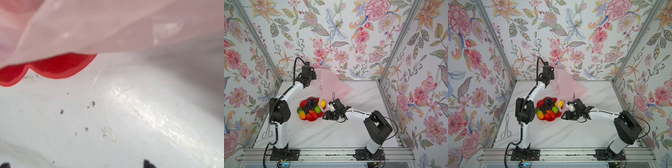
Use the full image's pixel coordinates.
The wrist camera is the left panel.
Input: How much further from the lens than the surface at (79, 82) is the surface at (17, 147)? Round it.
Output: Approximately 8 cm.
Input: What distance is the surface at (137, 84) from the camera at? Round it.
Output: Roughly 15 cm from the viewpoint.
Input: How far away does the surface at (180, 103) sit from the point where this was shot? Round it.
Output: Looks like 14 cm.
